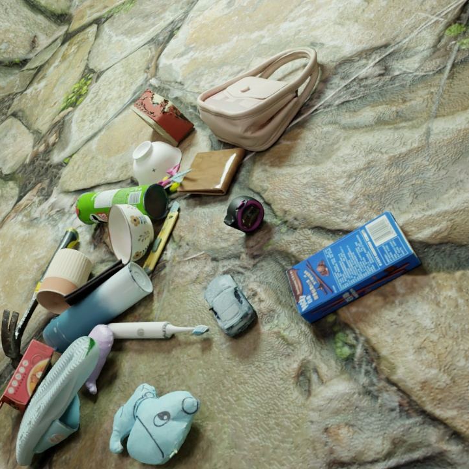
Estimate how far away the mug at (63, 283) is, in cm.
118.9
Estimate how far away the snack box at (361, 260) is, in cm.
76.7
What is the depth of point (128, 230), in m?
1.089
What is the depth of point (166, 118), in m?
1.298
